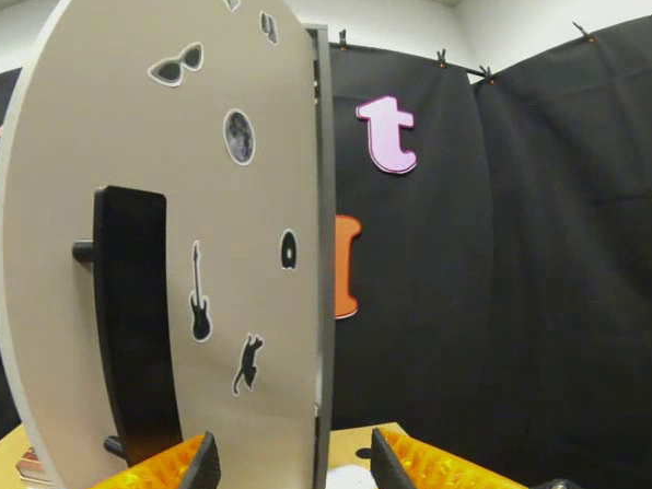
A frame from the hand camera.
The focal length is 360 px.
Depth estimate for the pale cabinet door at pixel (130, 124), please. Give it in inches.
5.7 inches
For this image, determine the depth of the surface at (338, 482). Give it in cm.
45.6 centimetres
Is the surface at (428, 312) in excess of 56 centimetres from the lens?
yes
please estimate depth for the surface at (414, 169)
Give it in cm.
103.3 centimetres
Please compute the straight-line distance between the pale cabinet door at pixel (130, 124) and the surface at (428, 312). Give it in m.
1.004 metres
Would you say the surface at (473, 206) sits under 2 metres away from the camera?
yes
